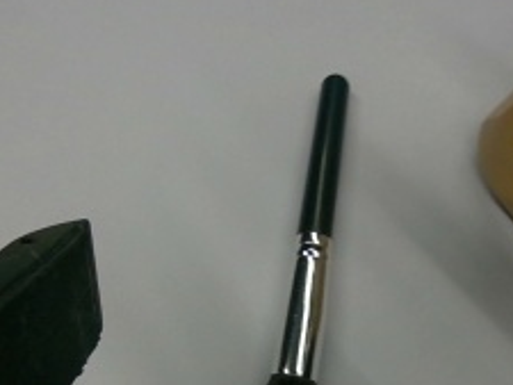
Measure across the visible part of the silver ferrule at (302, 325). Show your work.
Real span ≈ 4.6 cm
Edge pixels: (294, 375), (318, 234)
Span in the image = √((318 − 294)² + (375 − 234)²) = 143 px
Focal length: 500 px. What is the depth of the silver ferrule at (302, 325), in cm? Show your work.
Depth = focal length × real span / span in the image = 500 × 4.6 / 143 = 16.1 cm
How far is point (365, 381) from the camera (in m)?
0.150
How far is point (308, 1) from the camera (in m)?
0.235
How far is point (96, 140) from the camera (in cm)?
19.2
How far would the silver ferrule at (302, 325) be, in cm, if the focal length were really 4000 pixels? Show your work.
Depth = focal length × real span / span in the image = 4000 × 4.6 / 143 = 128.7 cm
